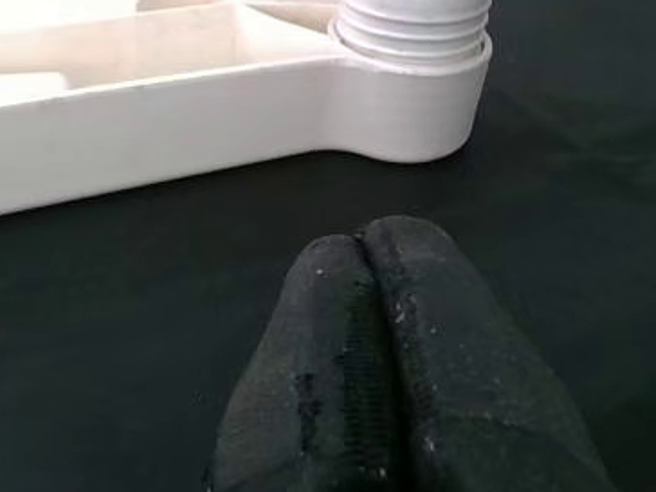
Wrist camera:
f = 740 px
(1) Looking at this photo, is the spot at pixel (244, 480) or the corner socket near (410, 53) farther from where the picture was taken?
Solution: corner socket near (410, 53)
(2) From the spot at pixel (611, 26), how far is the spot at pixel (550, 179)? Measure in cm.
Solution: 16.6
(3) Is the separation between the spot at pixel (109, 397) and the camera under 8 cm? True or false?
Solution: false
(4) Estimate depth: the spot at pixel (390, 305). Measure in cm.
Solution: 7.5
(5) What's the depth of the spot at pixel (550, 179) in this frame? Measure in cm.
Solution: 25.8
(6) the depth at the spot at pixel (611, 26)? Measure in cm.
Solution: 37.7
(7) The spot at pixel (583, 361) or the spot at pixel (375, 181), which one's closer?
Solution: spot at pixel (583, 361)
